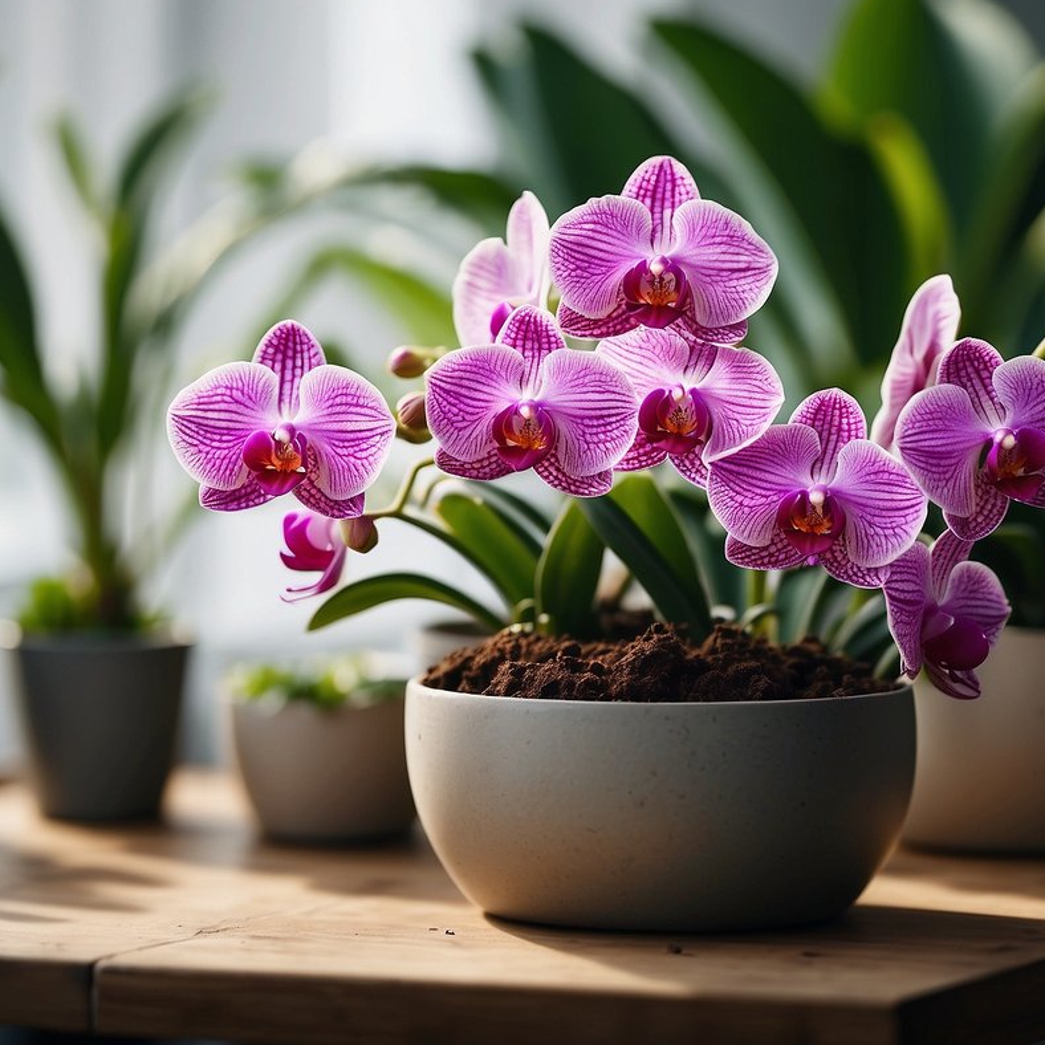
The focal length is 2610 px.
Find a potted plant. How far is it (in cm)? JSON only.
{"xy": [88, 440], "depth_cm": 153.7}
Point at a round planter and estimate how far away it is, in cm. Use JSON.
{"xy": [658, 808], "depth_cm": 104.0}
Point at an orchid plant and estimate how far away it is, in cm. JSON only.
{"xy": [707, 430], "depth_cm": 103.1}
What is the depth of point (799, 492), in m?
1.03
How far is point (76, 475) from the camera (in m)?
1.52
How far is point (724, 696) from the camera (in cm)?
105.8
